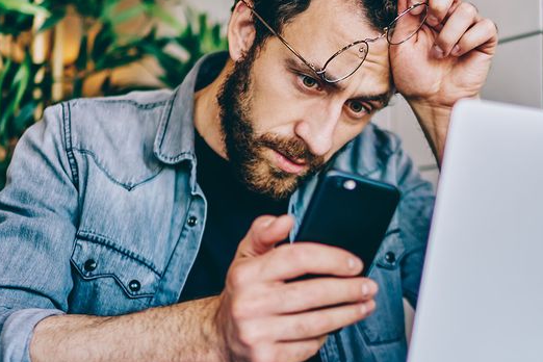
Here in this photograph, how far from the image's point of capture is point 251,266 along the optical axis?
808 millimetres

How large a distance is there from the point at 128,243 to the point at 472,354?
2.56 feet

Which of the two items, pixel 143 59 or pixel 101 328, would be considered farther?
pixel 143 59

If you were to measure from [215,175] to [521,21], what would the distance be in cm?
64

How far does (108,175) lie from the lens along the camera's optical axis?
1397 millimetres

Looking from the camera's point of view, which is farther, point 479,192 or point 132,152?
point 132,152

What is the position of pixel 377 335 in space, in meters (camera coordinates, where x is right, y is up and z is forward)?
(0.17, -0.26, 1.46)

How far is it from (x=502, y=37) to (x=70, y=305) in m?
0.92

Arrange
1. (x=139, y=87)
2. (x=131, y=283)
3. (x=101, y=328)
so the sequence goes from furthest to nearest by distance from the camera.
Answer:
(x=139, y=87) > (x=131, y=283) > (x=101, y=328)

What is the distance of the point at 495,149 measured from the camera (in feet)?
2.18

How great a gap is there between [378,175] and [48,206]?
56cm

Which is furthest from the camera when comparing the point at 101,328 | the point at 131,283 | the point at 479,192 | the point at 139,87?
the point at 139,87

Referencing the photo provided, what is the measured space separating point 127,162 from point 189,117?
125mm

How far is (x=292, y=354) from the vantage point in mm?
827

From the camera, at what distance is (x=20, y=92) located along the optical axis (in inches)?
82.7

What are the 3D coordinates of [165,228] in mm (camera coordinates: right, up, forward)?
(-159, -74, 1400)

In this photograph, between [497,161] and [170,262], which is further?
[170,262]

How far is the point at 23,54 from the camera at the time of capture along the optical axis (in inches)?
101

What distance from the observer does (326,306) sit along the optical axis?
817 mm

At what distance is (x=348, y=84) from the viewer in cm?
136

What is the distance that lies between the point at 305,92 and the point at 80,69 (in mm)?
996

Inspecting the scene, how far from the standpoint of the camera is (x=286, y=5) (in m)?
1.45

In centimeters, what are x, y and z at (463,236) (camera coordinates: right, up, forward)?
(14, -4, 65)
